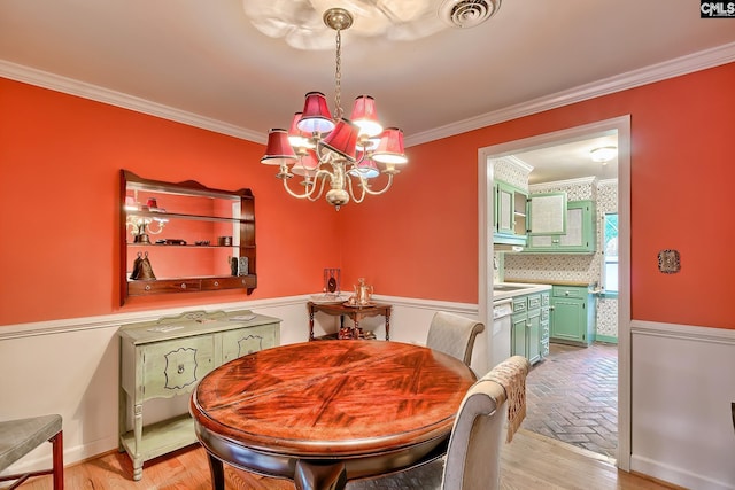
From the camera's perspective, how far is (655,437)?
214cm

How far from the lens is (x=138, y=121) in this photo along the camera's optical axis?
8.48 ft

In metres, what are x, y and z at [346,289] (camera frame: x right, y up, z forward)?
(-0.24, -0.50, 3.95)

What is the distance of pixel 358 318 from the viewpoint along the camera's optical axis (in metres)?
3.24

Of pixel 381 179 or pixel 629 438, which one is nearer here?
pixel 629 438

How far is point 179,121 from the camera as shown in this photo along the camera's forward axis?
9.12 feet

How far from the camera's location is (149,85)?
2330mm

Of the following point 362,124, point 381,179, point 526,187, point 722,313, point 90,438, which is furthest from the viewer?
point 526,187

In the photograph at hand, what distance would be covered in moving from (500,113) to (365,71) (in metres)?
1.22

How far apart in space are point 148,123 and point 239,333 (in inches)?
67.0

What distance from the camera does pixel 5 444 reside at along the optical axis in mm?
1617

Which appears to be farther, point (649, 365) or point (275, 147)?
point (649, 365)

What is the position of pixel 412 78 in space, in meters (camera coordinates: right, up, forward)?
(0.29, 1.05, 2.23)

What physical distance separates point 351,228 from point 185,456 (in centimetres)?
244

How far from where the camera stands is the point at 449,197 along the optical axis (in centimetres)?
312

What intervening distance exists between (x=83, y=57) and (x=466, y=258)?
289 cm

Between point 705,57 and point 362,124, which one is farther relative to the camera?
point 705,57

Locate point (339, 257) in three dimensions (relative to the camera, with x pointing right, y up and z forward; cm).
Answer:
(-32, -14, 399)

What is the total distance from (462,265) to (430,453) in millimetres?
1997

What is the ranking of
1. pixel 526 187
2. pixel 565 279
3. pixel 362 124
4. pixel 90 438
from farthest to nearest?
pixel 565 279 → pixel 526 187 → pixel 90 438 → pixel 362 124

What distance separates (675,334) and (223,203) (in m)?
3.38

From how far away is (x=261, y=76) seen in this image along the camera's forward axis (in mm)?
2207

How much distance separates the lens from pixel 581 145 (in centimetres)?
365
